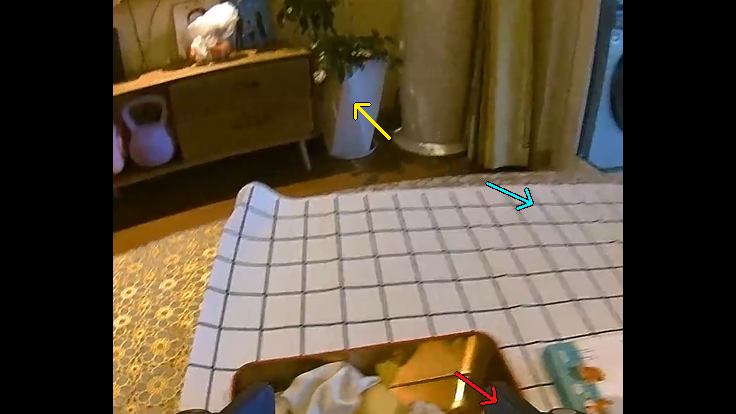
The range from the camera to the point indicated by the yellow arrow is 67.8 inches.
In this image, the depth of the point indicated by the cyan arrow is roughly 22.8 inches.
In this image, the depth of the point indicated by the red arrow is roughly 4.7 inches.
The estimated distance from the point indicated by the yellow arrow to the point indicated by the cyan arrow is 48.8 inches.
